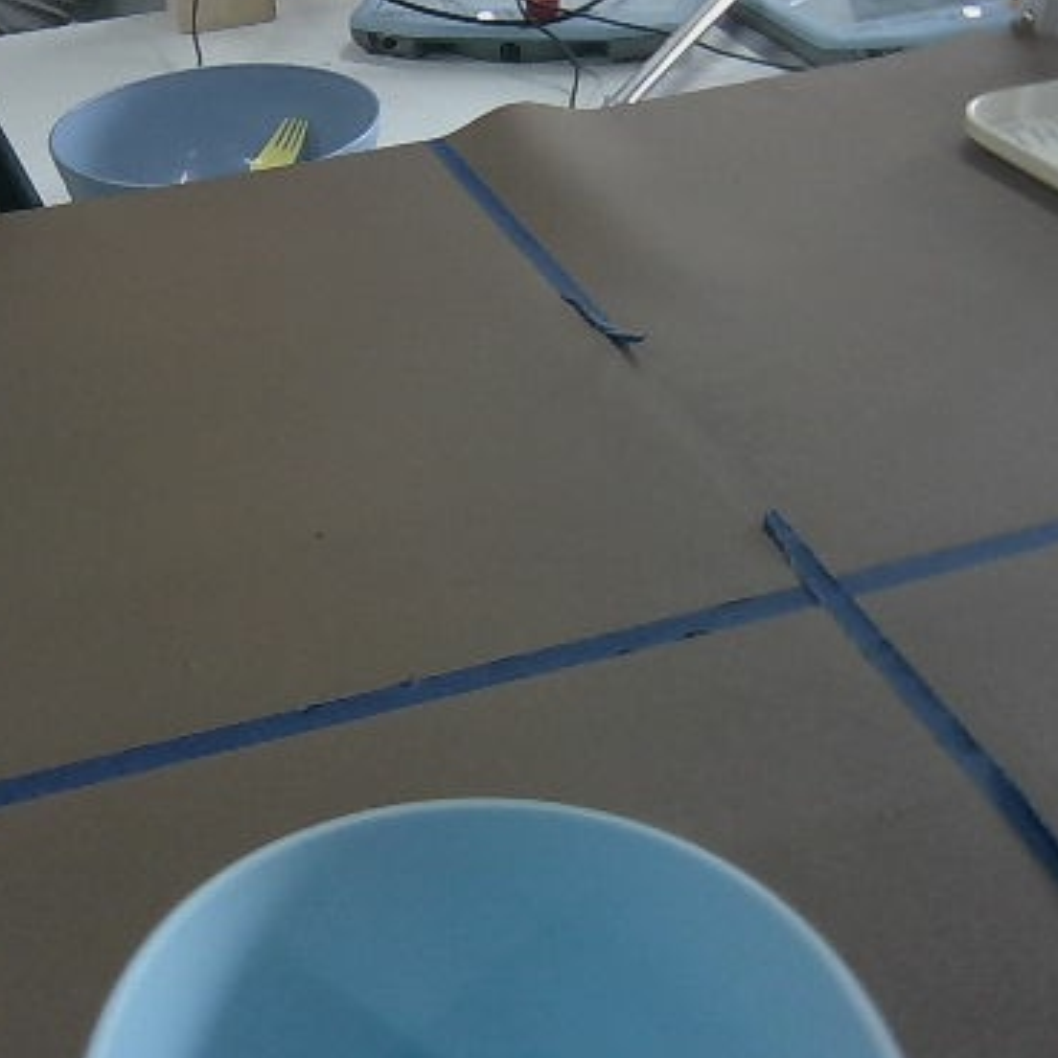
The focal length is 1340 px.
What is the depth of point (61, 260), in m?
0.631
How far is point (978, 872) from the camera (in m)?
0.326
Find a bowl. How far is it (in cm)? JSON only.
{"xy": [182, 125], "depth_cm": 85.3}
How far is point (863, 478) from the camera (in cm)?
45.5
